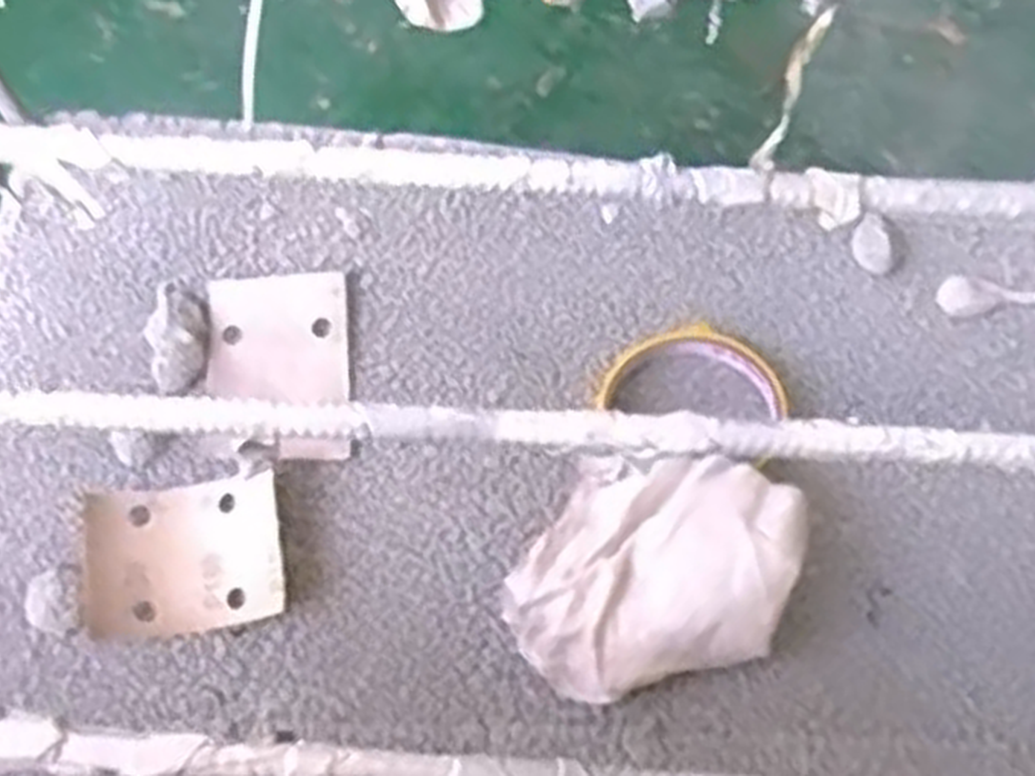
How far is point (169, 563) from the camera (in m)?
0.544
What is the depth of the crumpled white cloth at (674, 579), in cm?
54.0
